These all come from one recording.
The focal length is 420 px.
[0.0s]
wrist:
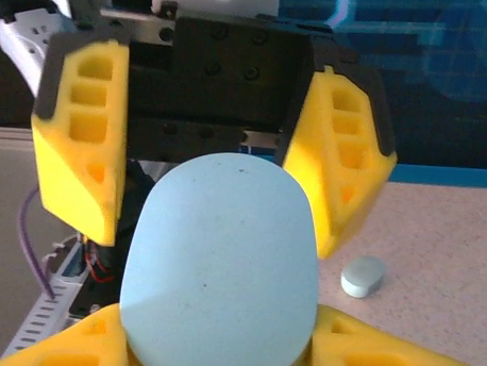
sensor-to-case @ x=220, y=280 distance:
82mm.
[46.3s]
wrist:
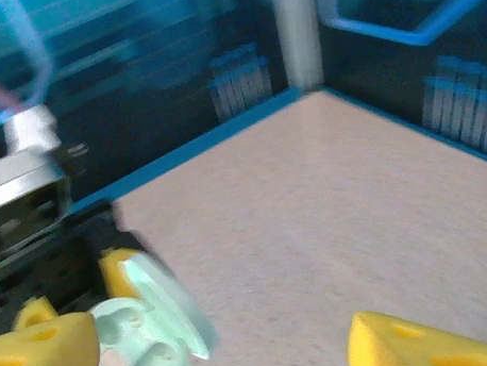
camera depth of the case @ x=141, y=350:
193mm.
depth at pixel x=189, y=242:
647mm.
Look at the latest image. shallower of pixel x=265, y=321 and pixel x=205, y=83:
Pixel x=265, y=321.
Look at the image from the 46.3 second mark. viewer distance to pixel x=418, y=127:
765mm.
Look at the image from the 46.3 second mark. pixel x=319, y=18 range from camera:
859mm.
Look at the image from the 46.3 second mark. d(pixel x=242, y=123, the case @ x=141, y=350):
741mm.
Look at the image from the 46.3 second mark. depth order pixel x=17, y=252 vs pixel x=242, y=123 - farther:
Pixel x=242, y=123.
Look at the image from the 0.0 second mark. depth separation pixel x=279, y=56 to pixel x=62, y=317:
312mm.
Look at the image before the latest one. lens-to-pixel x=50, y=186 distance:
118mm.
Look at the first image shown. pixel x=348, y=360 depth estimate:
71mm.
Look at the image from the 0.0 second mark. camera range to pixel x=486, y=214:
650mm.
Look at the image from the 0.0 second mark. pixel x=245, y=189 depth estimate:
98mm.
